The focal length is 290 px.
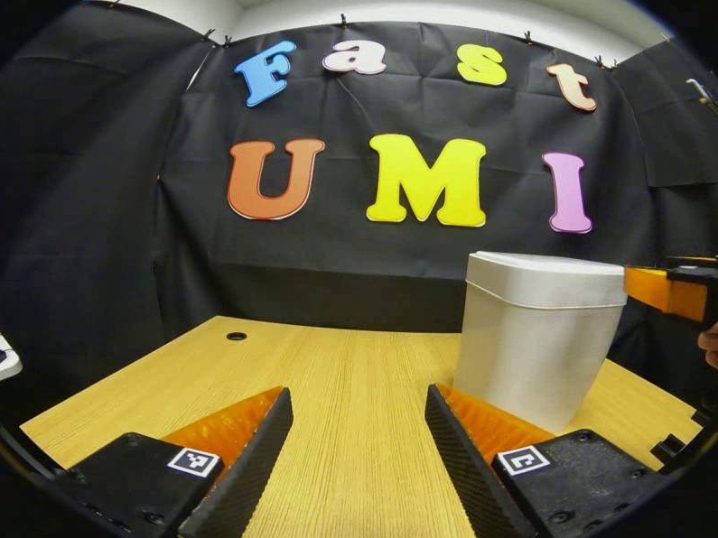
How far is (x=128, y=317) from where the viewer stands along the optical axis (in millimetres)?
639

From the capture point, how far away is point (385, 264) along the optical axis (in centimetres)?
76.7

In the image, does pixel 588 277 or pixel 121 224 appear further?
pixel 121 224

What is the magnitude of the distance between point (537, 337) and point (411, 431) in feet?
0.726

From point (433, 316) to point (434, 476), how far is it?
55.4cm

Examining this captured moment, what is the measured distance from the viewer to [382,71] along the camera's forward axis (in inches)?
29.90

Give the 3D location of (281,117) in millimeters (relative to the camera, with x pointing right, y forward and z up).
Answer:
(-244, 768, 539)

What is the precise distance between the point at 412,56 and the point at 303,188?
700 mm

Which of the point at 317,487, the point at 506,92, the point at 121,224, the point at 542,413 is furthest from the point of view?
the point at 506,92

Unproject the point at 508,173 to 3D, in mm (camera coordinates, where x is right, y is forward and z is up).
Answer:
(446, 741, 327)

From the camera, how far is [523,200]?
731 mm

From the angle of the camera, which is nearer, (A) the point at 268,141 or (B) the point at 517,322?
(B) the point at 517,322

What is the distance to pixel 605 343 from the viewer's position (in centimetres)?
24.2

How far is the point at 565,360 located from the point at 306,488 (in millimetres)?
324

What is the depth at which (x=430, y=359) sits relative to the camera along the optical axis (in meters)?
0.583

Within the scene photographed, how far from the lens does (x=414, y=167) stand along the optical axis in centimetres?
76.9

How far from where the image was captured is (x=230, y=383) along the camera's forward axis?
0.417 m
